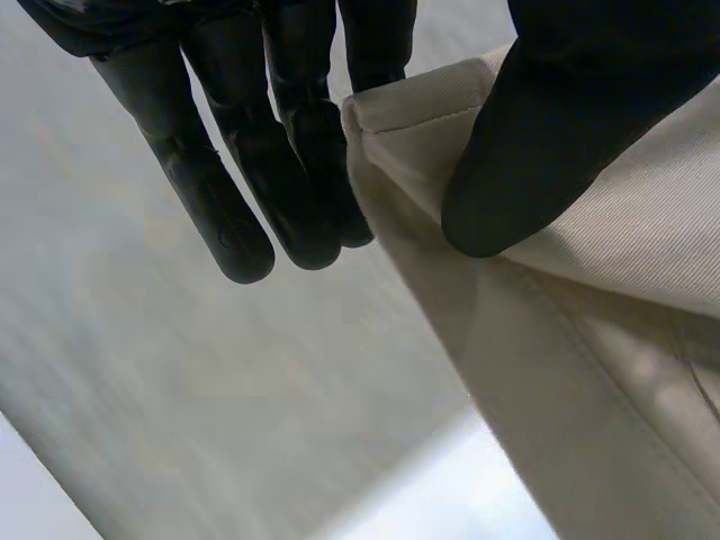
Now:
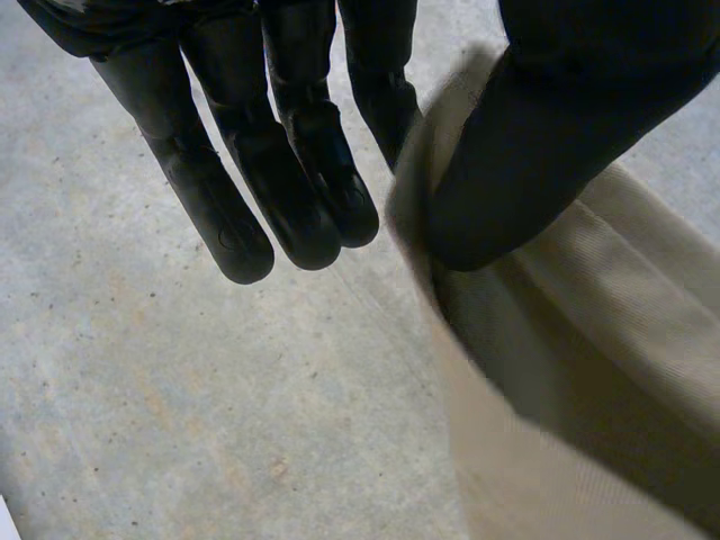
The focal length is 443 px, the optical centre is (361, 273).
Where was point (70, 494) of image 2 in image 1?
out of view
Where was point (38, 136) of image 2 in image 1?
out of view
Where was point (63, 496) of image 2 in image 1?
out of view
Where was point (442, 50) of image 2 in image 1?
out of view
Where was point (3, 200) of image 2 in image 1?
out of view
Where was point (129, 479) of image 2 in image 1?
[33, 235]
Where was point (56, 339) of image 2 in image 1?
out of view
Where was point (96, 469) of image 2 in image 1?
out of view
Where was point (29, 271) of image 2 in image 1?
out of view
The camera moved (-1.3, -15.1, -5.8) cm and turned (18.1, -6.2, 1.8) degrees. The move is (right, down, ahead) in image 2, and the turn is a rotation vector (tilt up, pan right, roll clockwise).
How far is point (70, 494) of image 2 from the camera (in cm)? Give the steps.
Match in image 1: out of view, so can't triangulate
Depth ≈ 60.4 cm
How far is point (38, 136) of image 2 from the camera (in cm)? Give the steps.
Match in image 1: out of view, so can't triangulate
Depth ≈ 78.3 cm
